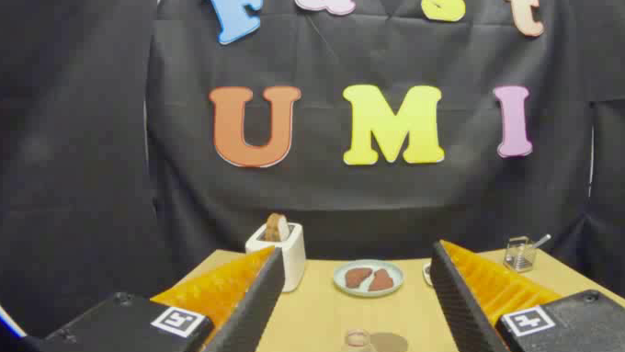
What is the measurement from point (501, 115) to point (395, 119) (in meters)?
0.40

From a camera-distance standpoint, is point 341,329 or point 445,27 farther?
point 445,27

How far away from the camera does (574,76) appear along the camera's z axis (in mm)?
831

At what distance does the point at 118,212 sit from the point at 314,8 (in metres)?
1.09

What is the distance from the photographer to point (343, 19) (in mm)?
929

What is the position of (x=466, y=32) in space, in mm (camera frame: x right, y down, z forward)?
(566, -605, 892)

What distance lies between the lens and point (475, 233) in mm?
971

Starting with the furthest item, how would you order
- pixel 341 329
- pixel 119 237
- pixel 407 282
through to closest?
pixel 119 237
pixel 407 282
pixel 341 329

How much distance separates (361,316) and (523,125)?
3.038ft

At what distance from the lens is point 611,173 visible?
75.1cm

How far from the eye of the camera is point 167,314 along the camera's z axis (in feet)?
0.26

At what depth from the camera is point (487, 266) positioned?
111 millimetres

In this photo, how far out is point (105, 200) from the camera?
833 mm

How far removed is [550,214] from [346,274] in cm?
85.1

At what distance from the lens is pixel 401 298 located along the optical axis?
704mm

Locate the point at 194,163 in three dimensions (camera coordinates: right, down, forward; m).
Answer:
(-0.426, -0.040, 1.026)

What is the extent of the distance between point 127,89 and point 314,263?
940 millimetres

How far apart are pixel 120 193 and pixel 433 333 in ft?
3.38

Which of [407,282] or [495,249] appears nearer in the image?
[407,282]

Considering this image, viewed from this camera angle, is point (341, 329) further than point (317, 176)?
No

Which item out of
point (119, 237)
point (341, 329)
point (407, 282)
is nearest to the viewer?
point (341, 329)

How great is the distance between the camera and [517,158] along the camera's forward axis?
92.1cm

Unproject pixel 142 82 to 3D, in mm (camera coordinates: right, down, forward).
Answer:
(-654, -364, 945)
